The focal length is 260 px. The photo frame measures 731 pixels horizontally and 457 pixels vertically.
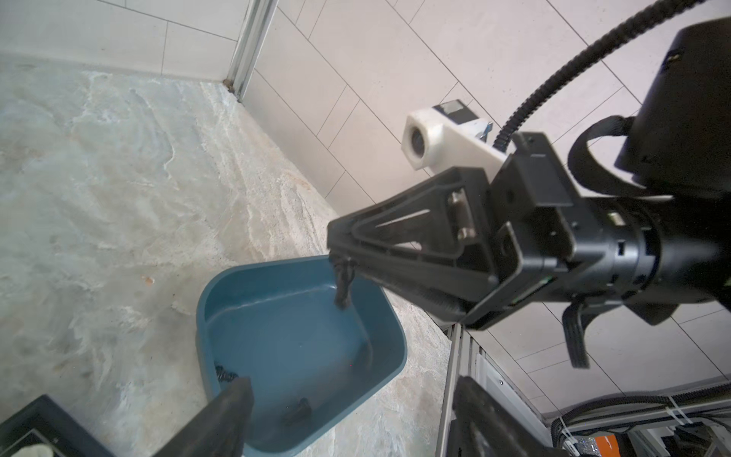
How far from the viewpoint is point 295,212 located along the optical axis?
46.3cm

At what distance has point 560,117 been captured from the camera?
0.396m

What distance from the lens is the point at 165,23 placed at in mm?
423

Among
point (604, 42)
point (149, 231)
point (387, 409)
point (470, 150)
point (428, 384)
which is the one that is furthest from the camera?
point (428, 384)

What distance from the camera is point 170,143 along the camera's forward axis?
0.379 metres

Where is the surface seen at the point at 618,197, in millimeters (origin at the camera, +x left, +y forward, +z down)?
(-139, 134, -23)

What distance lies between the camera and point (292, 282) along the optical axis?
0.349 meters

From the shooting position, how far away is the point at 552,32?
0.367 metres

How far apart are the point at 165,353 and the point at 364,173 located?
1.482 feet

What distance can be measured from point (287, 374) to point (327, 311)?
0.104 m

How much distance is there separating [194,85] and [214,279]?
0.435 m

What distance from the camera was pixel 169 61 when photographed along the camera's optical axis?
0.470 m

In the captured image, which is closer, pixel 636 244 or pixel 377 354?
pixel 636 244

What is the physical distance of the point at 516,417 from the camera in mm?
528

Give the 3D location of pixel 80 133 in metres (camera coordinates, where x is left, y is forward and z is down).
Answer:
(0.327, 0.307, -0.125)

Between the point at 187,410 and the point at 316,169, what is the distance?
491mm

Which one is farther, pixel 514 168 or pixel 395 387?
pixel 395 387

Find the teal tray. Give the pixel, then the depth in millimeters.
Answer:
(284, 336), 318 millimeters
